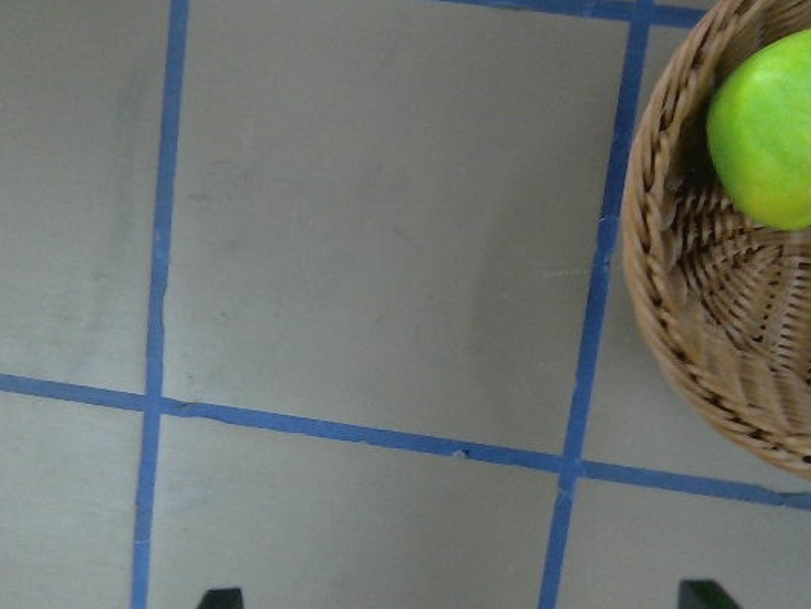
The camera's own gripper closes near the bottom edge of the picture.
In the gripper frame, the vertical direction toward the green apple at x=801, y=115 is up.
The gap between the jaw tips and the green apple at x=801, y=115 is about 0.24 m.
